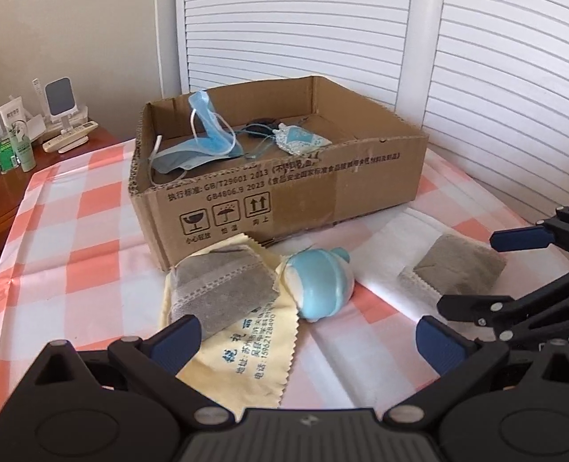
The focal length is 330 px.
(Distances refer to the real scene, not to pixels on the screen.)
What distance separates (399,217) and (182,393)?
27.6cm

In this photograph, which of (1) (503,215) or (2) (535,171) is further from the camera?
(2) (535,171)

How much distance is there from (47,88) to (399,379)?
0.801 metres

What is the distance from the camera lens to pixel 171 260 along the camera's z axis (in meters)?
0.251

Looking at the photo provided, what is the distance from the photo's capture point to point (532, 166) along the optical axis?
36.9 centimetres

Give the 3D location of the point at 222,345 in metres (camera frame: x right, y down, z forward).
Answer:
(-0.041, 0.074, 0.204)

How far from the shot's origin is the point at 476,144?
42.3cm

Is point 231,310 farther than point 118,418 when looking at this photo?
Yes

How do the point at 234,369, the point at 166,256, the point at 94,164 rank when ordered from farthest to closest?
1. the point at 94,164
2. the point at 166,256
3. the point at 234,369

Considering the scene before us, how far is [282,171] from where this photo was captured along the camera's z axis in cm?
24.1

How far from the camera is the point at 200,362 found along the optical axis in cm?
19.8

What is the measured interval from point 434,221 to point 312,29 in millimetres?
484

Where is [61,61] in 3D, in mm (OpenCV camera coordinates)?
(-633, -474, 675)

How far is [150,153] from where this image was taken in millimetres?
340

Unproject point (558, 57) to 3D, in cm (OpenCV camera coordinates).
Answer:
(34.2, -22.9, 26.6)

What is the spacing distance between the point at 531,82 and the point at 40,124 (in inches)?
39.27

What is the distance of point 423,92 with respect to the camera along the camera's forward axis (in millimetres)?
443

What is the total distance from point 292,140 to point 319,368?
0.801 feet

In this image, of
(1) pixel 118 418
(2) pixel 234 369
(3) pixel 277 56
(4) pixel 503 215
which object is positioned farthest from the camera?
(3) pixel 277 56

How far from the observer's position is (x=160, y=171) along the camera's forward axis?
1.108 ft

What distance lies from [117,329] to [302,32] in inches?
24.55

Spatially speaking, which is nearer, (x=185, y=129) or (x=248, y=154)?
(x=248, y=154)

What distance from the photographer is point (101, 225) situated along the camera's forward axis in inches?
12.16
